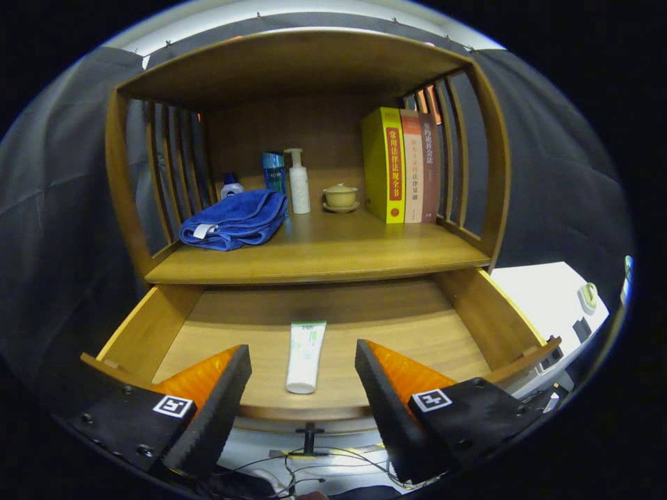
pixel (x=331, y=173) or the tube at (x=305, y=355) farther away:
Pixel (x=331, y=173)
pixel (x=463, y=196) observed depth:
34.6 cm
camera-to-open drawer at (x=479, y=316) distance:
27.8 cm
nearer the camera, pixel (x=437, y=276) or pixel (x=347, y=118):
Pixel (x=437, y=276)
